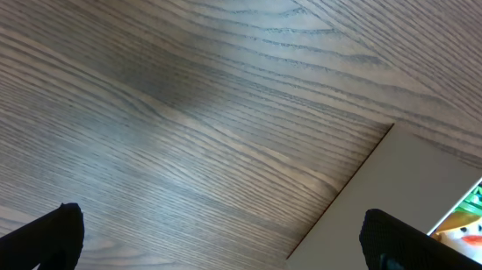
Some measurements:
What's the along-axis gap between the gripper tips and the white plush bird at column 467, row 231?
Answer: 130 mm
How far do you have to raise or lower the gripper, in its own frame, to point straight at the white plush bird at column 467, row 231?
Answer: 151 mm down
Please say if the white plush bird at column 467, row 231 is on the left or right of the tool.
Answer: right
